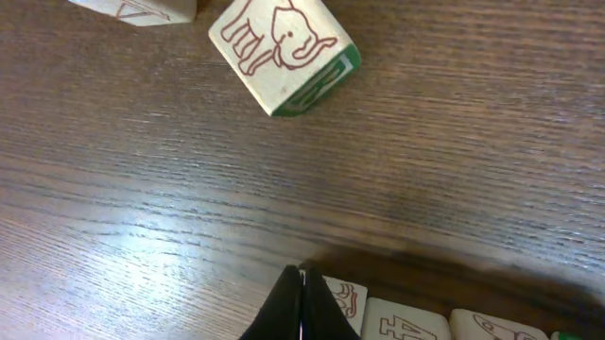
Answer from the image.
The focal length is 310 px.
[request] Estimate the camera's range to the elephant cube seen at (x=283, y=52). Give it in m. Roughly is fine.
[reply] ~0.08 metres
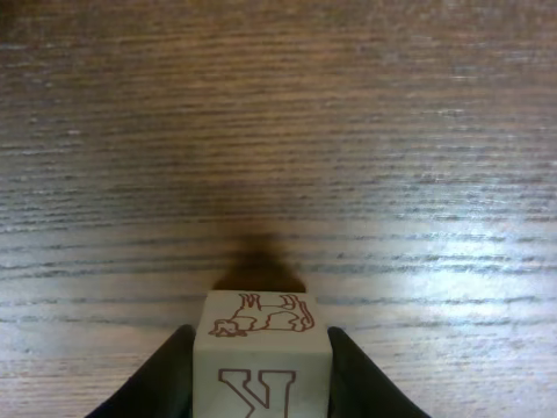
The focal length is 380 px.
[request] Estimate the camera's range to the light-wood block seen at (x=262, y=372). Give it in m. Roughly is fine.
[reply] ~0.08 metres
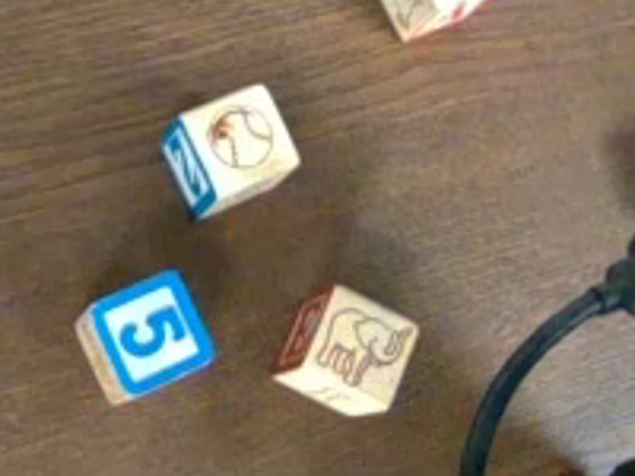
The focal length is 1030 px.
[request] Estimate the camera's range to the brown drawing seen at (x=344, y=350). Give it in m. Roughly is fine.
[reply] ~0.32 metres
